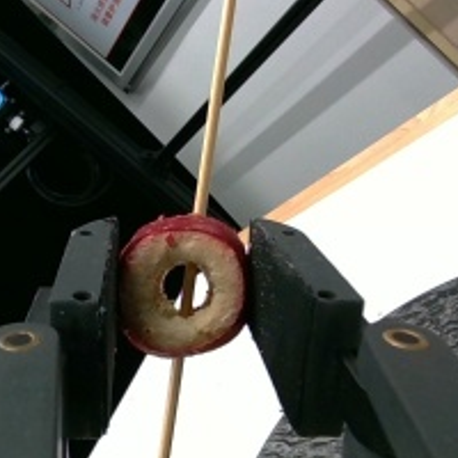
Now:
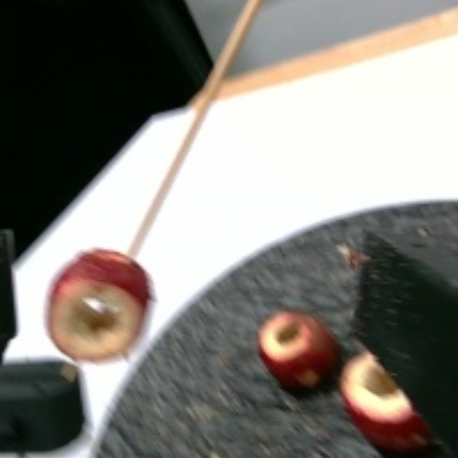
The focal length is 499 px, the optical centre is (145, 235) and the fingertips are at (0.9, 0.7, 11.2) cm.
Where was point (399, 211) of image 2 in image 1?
[445, 293]
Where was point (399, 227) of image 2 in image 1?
[450, 309]
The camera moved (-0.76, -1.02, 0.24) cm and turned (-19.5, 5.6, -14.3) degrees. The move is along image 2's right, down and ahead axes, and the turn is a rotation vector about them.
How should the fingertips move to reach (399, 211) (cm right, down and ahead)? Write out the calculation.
In image 1: (445, 293)
Lens distortion: small
Corrected for the turn = (445, 293) rotated by (19.5, -5.6, 14.3) degrees = (380, 188)
Disparity in y = 188 − 211 = -23 px
Pixels from centre = 188 − 235 = -47 px
Depth = (focal length × move down − pixels from centre × move ahead) / disparity = (499 × (-1.02) − (-47) × 0.24) / (-23) = (-508.98 − (-11.28)) / (-23) = -497.7 / (-23) = 21.6 cm
Right of the camera = (x − centre x) × depth / focal length = (399 − 145) × 21.6 / 499 = 11.0 cm
Down from the camera = (y − centre y) × depth / focal length = (211 − 235) × 21.6 / 499 = -1.0 cm
Offset = (right, down, depth) − fingertips = (11.0, -1.0, 21.6) − (0.9, 0.7, 11.2) = (10.1, -1.7, 10.4) cm
If I closed now, would that point be between the fingertips? no
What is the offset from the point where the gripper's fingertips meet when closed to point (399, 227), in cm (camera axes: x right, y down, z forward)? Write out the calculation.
In image 1: (450, 309)
Lens distortion: small
Corrected for the turn = (450, 309) rotated by (19.5, -5.6, 14.3) degrees = (378, 203)
Disparity in y = 203 − 227 = -24 px
Pixels from centre = 203 − 235 = -32 px
Depth = (focal length × move down − pixels from centre × move ahead) / disparity = (499 × (-1.02) − (-32) × 0.24) / (-24) = (-508.98 − (-7.68)) / (-24) = -501.3 / (-24) = 20.9 cm
Right of the camera = (x − centre x) × depth / focal length = (399 − 145) × 20.9 / 499 = 10.6 cm
Down from the camera = (y − centre y) × depth / focal length = (227 − 235) × 20.9 / 499 = -0.3 cm
Offset = (right, down, depth) − fingertips = (10.6, -0.3, 20.9) − (0.9, 0.7, 11.2) = (9.7, -1.0, 9.7) cm
If I closed now, would that point be between the fingertips? no
